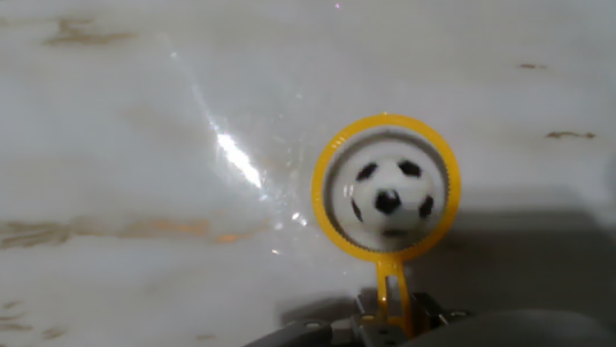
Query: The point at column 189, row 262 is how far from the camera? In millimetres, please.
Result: It's about 241mm away.
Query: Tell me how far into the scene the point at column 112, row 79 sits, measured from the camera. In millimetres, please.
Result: The camera is 245mm from the point at column 112, row 79.
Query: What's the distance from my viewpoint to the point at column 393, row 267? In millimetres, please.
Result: Close to 237mm.
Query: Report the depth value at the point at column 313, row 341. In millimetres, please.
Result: I'd estimate 132mm.
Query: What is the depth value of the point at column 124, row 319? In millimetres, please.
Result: About 240mm from the camera.
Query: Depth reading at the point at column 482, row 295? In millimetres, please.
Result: I'd estimate 238mm.
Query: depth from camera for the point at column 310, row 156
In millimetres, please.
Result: About 242mm.
